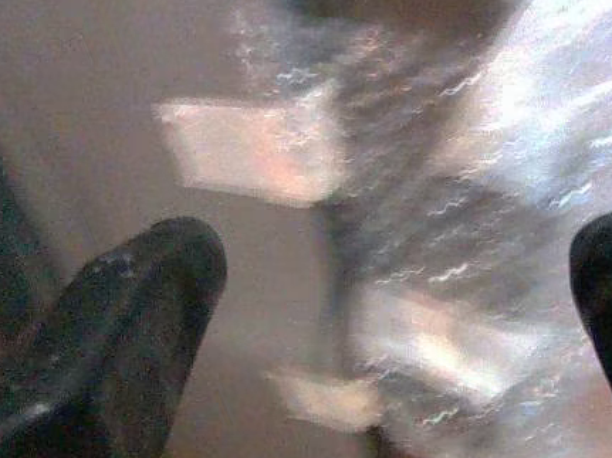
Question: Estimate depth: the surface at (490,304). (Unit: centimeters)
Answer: Roughly 18.2 centimeters from the viewpoint.

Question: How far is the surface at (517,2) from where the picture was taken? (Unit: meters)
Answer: About 0.124 meters.

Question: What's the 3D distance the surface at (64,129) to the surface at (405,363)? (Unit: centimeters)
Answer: 17.2 centimeters

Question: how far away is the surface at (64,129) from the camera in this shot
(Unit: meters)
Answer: About 0.253 meters.

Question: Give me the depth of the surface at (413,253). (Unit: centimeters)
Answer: About 19.0 centimeters.

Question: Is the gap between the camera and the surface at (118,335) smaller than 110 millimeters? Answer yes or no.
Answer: Yes

